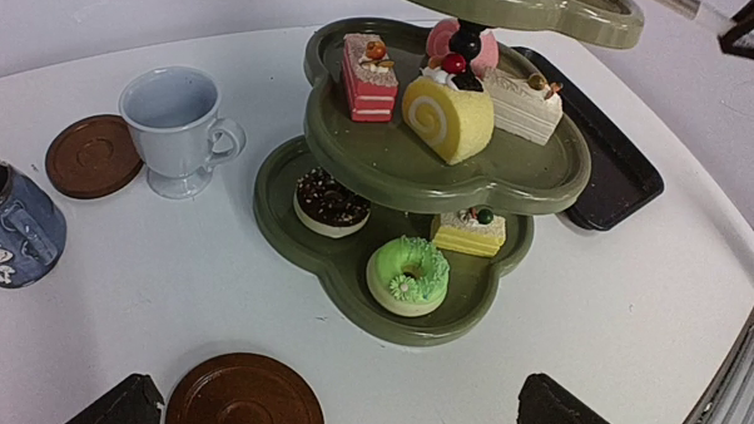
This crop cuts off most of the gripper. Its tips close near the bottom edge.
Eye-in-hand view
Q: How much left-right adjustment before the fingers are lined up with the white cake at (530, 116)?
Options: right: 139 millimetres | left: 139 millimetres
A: right: 139 millimetres
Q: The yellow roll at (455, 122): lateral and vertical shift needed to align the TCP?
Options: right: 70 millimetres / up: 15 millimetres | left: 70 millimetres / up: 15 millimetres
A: right: 70 millimetres / up: 15 millimetres
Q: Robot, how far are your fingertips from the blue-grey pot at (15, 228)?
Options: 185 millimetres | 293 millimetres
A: 293 millimetres
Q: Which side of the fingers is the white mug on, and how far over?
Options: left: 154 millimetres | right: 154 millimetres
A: left: 154 millimetres
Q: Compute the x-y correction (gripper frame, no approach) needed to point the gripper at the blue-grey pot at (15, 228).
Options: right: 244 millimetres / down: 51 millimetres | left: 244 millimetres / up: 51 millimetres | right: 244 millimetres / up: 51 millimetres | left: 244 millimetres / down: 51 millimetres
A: left: 244 millimetres / down: 51 millimetres
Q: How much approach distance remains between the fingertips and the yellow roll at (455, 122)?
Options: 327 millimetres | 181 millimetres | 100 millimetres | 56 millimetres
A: 181 millimetres
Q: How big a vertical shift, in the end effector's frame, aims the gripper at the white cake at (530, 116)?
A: Up: 10 millimetres
